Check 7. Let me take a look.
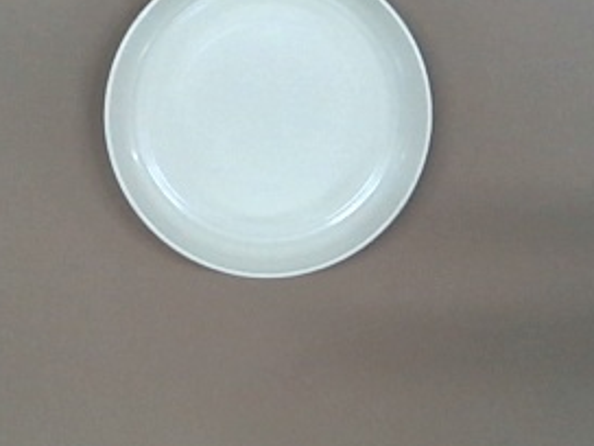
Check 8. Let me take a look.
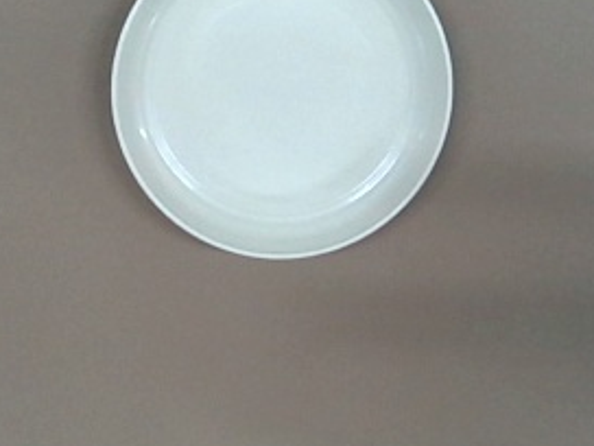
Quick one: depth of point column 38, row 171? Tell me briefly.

0.518 metres from the camera.

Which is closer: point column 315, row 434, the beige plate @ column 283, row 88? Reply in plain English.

The beige plate @ column 283, row 88, by the look of it.

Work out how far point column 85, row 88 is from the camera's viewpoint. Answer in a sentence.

I'd say 0.505 metres.

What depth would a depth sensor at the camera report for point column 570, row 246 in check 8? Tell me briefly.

Looks like 0.552 metres.

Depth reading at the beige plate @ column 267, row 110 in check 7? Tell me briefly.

0.527 metres.

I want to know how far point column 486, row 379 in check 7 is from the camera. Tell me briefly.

Approximately 0.589 metres.

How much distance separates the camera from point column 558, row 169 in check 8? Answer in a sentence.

It's about 0.537 metres away.

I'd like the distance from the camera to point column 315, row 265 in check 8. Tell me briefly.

Around 0.547 metres.

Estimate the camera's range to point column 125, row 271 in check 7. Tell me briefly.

Close to 0.555 metres.

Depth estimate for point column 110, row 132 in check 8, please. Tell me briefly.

Approximately 0.514 metres.

